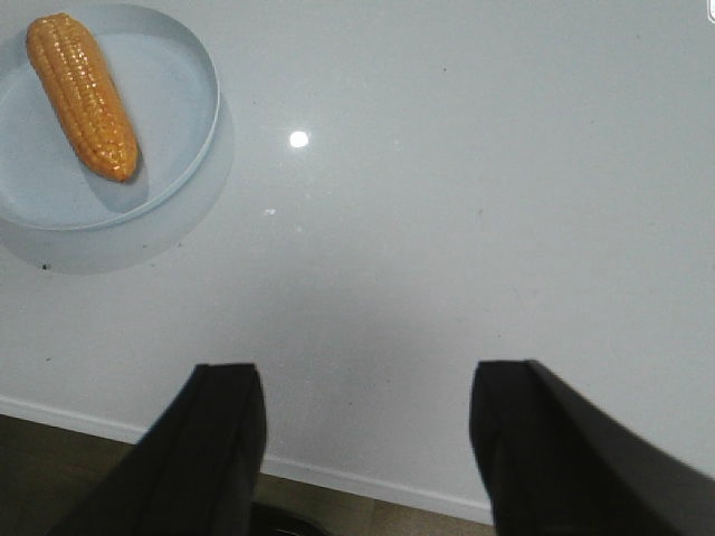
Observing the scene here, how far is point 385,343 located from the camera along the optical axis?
337 mm

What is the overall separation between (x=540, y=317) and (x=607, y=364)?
46mm

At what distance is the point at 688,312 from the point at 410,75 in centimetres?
24.2

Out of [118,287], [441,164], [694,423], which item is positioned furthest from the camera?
[441,164]

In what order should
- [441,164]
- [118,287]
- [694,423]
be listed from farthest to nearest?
[441,164] → [118,287] → [694,423]

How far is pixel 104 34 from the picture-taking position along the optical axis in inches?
16.87

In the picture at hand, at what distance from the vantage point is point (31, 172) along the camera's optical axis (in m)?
0.387

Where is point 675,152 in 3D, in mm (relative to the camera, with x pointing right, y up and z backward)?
(218, 70, -377)

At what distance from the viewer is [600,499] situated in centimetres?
7.4

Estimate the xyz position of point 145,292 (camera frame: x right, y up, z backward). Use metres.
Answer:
(-0.133, -0.024, -0.354)

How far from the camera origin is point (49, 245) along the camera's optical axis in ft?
1.206

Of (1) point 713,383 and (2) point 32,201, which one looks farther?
(2) point 32,201

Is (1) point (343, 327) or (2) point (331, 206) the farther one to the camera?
(2) point (331, 206)

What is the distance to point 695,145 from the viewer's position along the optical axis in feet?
1.240

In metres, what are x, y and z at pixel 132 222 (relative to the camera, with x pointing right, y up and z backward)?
(-0.149, 0.022, -0.372)

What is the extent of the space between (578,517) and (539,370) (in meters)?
0.033

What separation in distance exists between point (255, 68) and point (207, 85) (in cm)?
3.8

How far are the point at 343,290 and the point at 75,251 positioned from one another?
17.9 centimetres

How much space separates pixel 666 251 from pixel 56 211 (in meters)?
0.401

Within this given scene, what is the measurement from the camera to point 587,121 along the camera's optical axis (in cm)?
38.7

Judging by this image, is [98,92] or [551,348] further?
[98,92]

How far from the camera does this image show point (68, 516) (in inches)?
2.83

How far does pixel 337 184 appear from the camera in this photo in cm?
37.6
